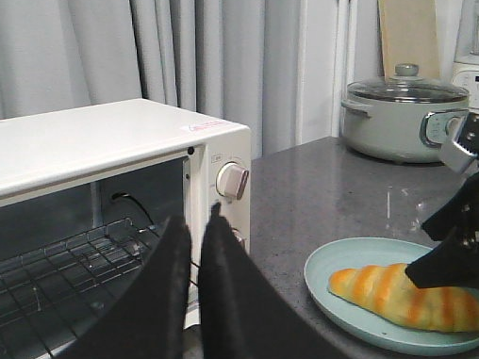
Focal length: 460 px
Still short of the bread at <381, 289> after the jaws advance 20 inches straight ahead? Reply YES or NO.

NO

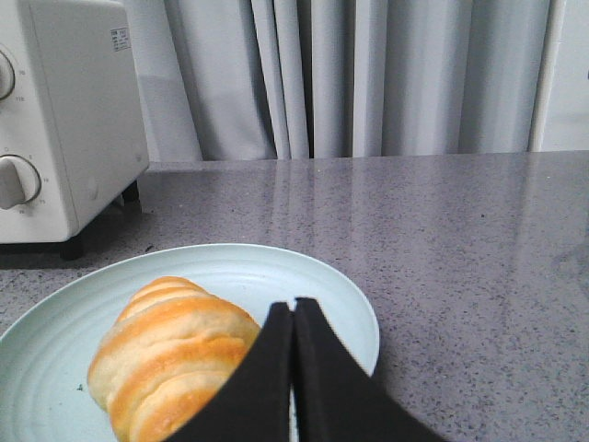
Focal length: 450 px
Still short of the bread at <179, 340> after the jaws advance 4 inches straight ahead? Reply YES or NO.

NO

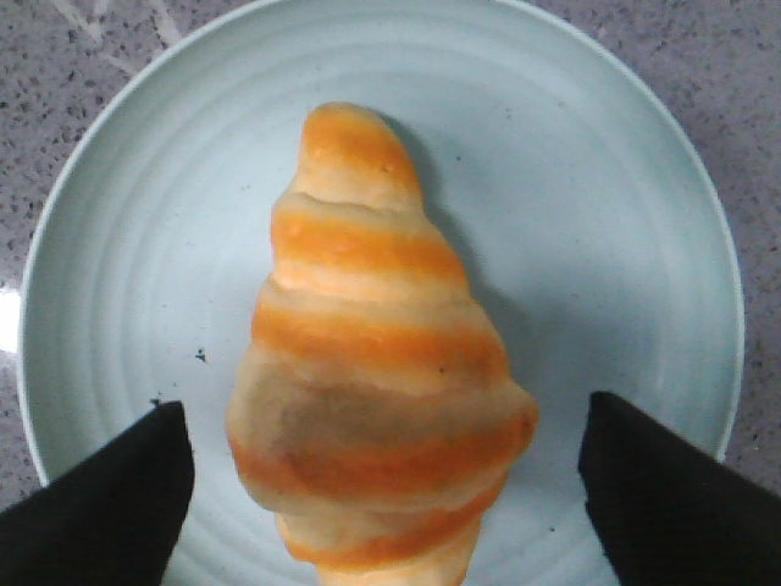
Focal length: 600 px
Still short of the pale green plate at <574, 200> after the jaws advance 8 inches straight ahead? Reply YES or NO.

NO

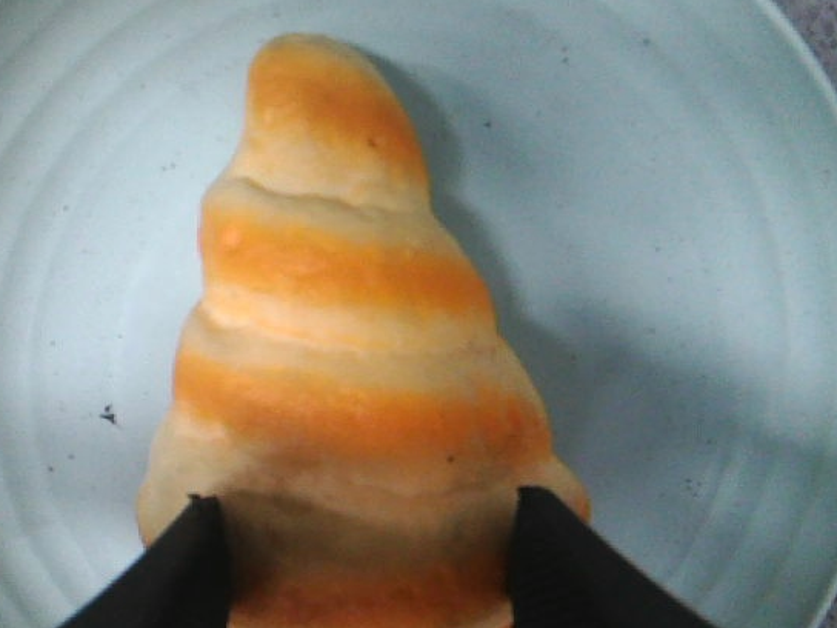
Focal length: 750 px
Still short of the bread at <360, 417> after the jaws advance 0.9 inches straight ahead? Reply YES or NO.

NO

